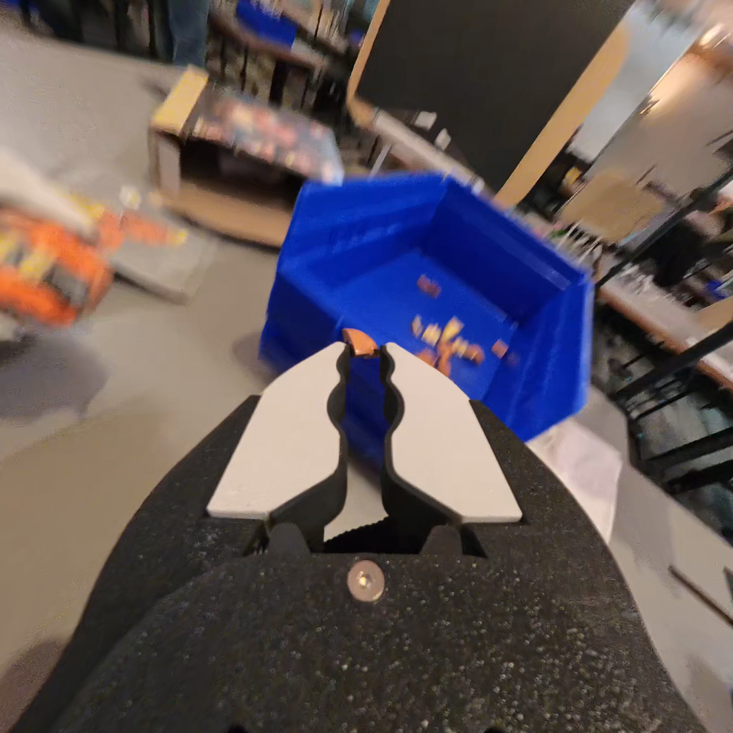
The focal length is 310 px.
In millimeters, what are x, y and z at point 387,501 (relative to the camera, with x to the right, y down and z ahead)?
(5, 34, 77)

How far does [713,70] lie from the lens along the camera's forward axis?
4.083 meters

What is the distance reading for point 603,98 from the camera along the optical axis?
4.671 m

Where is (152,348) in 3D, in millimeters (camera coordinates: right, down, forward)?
(-198, -17, 284)

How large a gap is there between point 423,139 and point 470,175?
0.309 ft

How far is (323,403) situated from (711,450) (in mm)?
2407

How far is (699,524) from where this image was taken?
1.887ft

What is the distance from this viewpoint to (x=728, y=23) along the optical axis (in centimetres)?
380.0

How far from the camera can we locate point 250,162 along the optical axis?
0.536m

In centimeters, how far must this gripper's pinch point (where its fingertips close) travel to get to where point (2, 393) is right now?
27.1

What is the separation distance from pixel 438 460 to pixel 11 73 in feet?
2.643

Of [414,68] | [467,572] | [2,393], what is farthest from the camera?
[414,68]

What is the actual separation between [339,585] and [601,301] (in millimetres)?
1826

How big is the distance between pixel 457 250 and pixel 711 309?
1.635 meters

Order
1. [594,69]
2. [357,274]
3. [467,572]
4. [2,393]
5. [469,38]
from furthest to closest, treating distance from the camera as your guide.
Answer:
1. [469,38]
2. [594,69]
3. [357,274]
4. [2,393]
5. [467,572]

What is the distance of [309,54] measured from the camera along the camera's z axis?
2.203m

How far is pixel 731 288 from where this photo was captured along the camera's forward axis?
2.218 m

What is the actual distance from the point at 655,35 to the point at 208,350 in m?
7.157

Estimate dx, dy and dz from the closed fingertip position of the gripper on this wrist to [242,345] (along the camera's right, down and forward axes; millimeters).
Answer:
(-131, -13, 181)

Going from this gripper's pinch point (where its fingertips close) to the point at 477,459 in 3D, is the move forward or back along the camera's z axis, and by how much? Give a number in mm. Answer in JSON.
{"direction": "back", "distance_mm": 68}

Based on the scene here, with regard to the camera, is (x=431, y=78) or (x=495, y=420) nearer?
(x=495, y=420)

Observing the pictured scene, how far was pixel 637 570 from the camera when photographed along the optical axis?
1.442 feet

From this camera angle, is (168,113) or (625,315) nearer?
(168,113)

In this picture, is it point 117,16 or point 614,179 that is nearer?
point 614,179

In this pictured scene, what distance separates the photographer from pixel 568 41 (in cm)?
39.7

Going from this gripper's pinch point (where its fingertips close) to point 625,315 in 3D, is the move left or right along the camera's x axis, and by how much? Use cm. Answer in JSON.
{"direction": "right", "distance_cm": 123.1}

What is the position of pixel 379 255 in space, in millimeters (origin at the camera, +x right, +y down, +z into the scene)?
(15, -129, 357)
